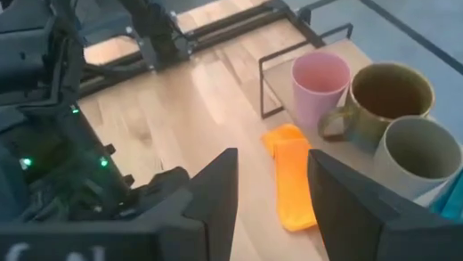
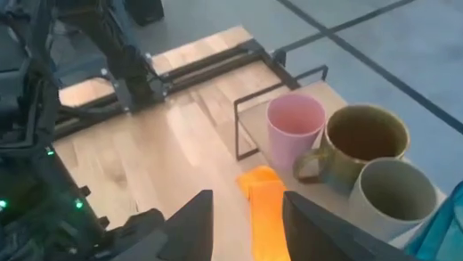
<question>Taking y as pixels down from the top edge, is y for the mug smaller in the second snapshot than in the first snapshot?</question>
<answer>no</answer>
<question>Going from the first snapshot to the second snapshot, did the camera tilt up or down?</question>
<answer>up</answer>
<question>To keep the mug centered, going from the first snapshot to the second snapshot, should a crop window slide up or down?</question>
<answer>down</answer>
